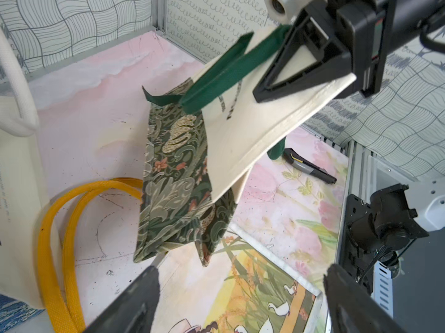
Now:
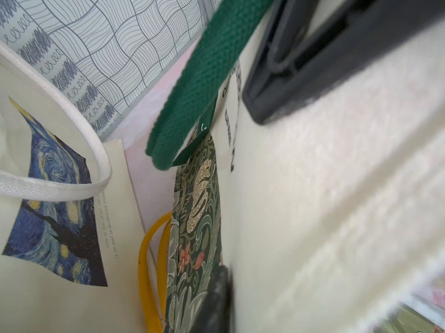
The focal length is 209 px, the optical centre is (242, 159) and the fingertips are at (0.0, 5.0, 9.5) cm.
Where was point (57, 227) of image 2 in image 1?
out of view
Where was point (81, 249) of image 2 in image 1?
out of view
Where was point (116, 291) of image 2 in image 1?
[8, 251]
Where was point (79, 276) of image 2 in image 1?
out of view
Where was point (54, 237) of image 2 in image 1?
out of view
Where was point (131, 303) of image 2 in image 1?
[24, 269]
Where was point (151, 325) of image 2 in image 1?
[48, 293]
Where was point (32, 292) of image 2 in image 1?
out of view
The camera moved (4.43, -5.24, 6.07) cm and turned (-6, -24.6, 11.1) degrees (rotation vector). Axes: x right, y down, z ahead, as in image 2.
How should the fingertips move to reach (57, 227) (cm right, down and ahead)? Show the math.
Match in image 1: out of view, so can't triangulate
Estimated depth ≈ 21.5 cm
Right of the camera ≈ -19.1 cm
Down from the camera ≈ 6.6 cm
From the fingertips = (right, down, depth) - fingertips = (-19.1, 6.6, 21.5) - (0.0, 5.0, 9.5) = (-19.1, 1.6, 12.0) cm
Between the fingers? no
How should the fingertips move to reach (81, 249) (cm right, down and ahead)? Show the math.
Match in image 1: out of view, so can't triangulate
Estimated depth ≈ 25.2 cm
Right of the camera ≈ -19.5 cm
Down from the camera ≈ 10.2 cm
From the fingertips = (right, down, depth) - fingertips = (-19.5, 10.2, 25.2) - (0.0, 5.0, 9.5) = (-19.5, 5.2, 15.7) cm
Between the fingers? no
